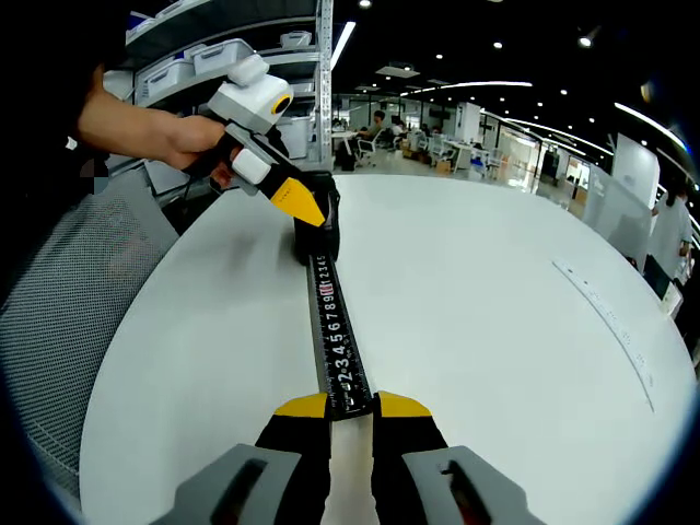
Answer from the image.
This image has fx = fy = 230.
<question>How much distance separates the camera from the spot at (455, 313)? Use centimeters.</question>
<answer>18.6cm</answer>
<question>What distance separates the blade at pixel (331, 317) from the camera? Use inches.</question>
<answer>6.3in</answer>
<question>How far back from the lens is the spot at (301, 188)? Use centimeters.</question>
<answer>18.7cm</answer>
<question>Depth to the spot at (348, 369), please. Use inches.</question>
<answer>4.9in</answer>
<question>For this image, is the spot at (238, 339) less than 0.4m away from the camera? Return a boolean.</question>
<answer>true</answer>
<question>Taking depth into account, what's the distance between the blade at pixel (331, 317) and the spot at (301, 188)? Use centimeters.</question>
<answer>11.3cm</answer>
